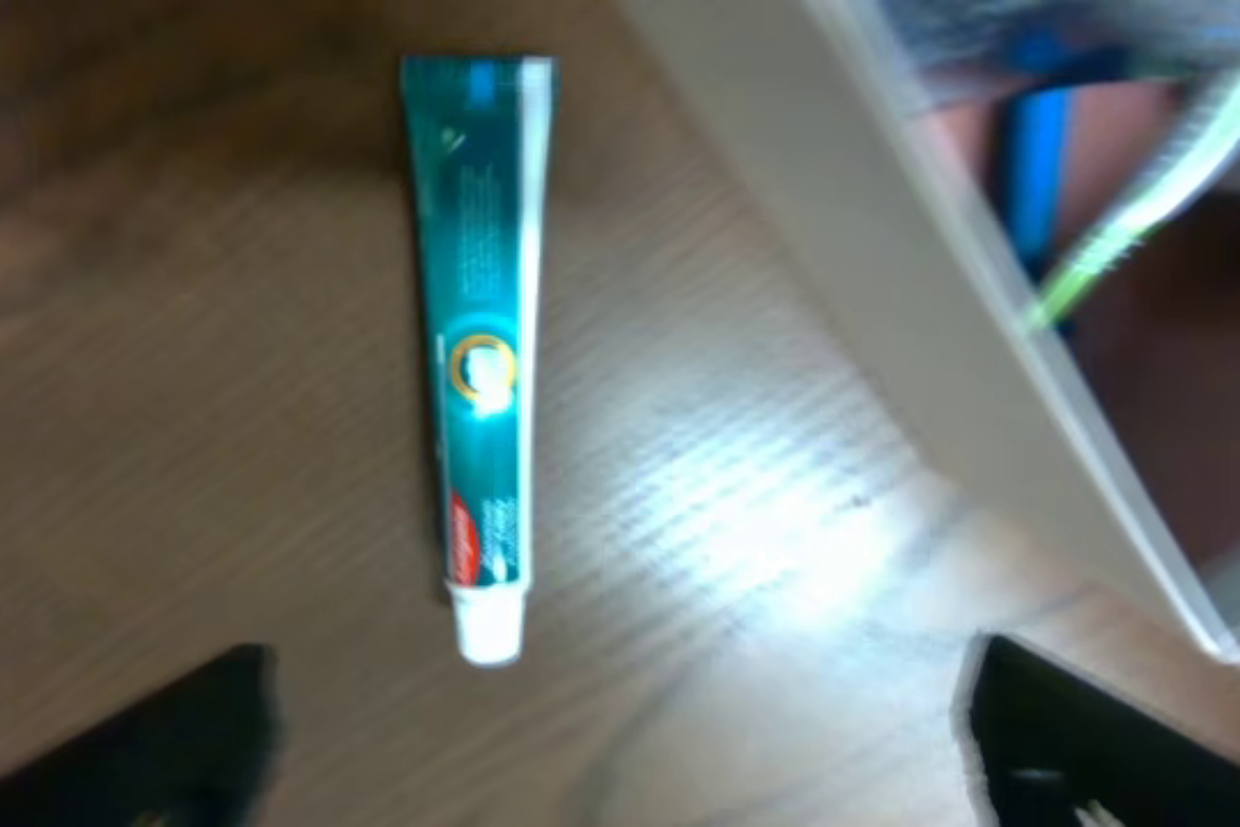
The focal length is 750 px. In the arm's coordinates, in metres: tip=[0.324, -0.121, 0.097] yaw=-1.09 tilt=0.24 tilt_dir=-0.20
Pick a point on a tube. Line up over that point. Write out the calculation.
Tube: at (478, 99)
Going straight down, the gripper lands at: (538, 435)
Gap right in the image ≈ -0.013 m
Gap up in the image ≈ 0.081 m
Image right, in the arm's axes = (cos(yaw), sin(yaw)) = (cos(-1.09), sin(-1.09)) = (0.462, -0.887)
Image up, in the arm's axes = (-sin(yaw), cos(yaw)) = (0.887, 0.462)
Move = gap right × image right + gap up × image up = -0.013 × (0.462, -0.887) + 0.081 × (0.887, 0.462) = (0.066, 0.049) m
New position = tip + move = (0.324, -0.121) + (0.066, 0.049) = (0.390, -0.072) m
Length of the move = √(0.066² + 0.049²) = 0.082 m
Lined up to begin with (within 0.02 m)? 0.082 ≥ 0.02, so no
